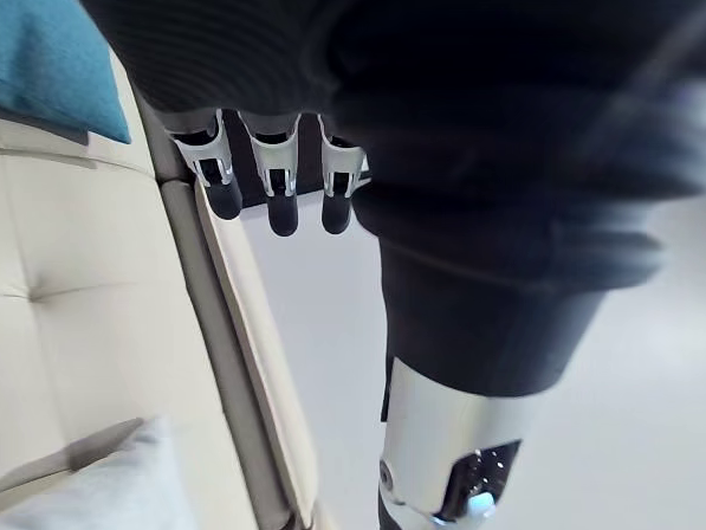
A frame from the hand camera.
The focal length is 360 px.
What's the range from the camera to the teal cushion near x=37, y=55 in millimeters? Return JSON. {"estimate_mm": 456}
Find the distance between the teal cushion near x=37, y=55 and the spot at x=224, y=45. (Unit: millimeters) Return JSON. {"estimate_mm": 581}
The spot at x=455, y=226 — depth in millimeters? Return JSON. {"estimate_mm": 60}
Along the camera's optical axis, how much farther is the spot at x=110, y=115 than the spot at x=435, y=466 in millimeters? Return JSON. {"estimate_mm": 471}
Any idea how far the spot at x=279, y=224 is from the spot at x=427, y=314 in millimeters? Return JSON. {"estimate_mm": 137}
